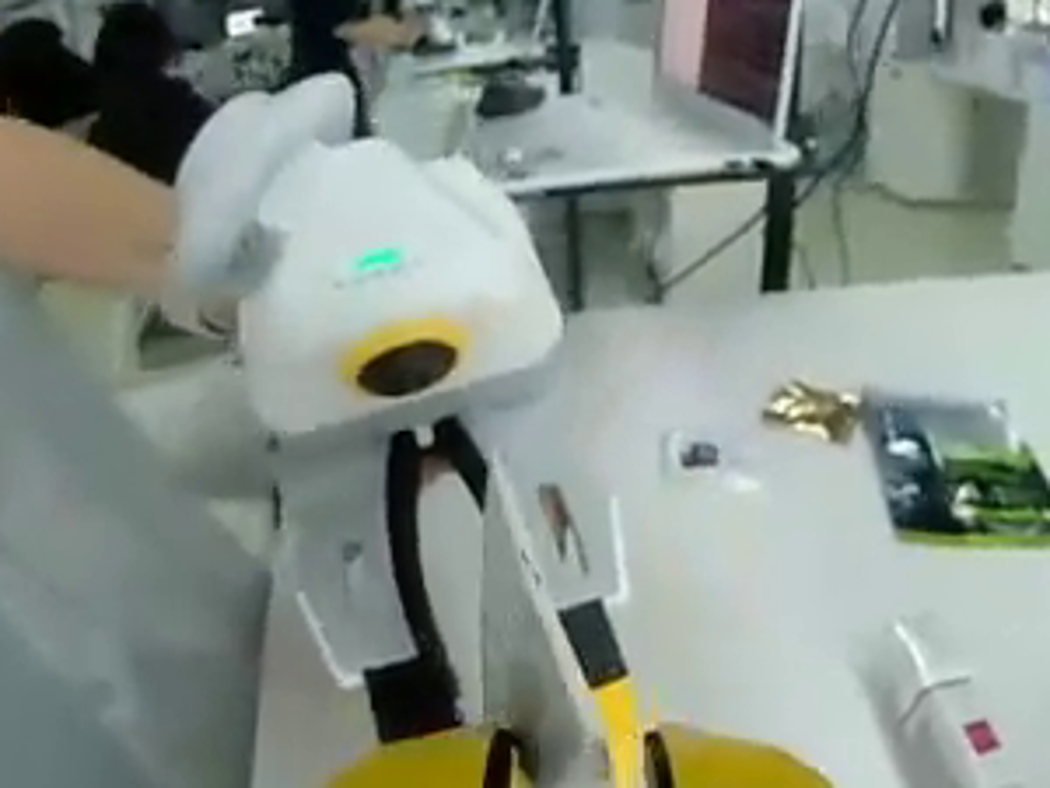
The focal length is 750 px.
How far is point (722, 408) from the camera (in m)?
0.500
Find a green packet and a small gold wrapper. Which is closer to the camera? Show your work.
Green packet: pixel (964, 481), depth ≈ 41.3 cm
Small gold wrapper: pixel (799, 404), depth ≈ 49.6 cm
Compare the depths: 41.3 < 49.6
Closer: green packet
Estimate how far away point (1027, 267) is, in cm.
253.6
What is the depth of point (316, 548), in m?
0.183
